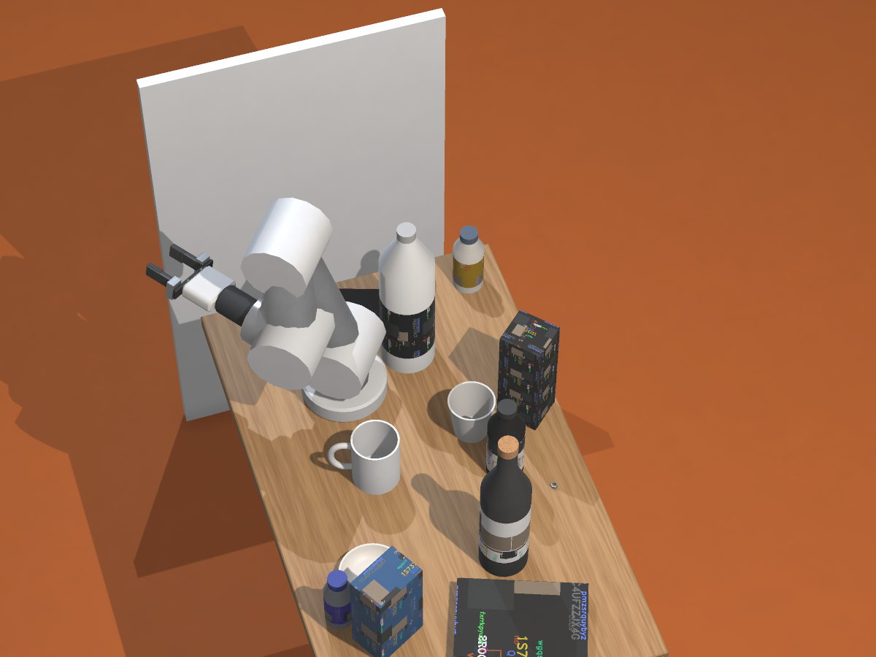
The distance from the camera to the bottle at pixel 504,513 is 3.47 m.
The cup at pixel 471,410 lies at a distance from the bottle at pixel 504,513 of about 0.34 m.
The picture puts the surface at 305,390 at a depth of 3.78 m.
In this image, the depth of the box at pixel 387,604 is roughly 3.40 m.
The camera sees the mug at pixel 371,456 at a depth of 3.74 m.
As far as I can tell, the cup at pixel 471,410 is 3.78 m from the camera.
